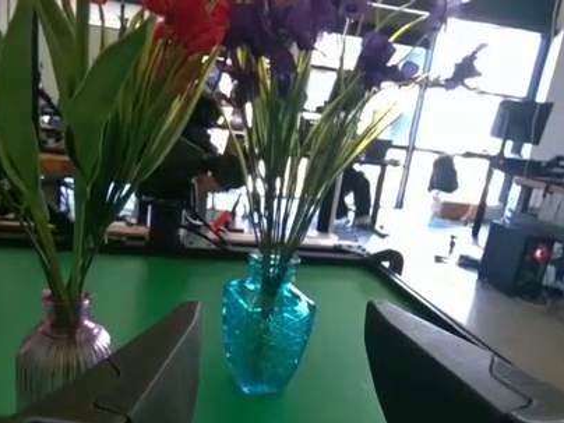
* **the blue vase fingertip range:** 27.8 cm
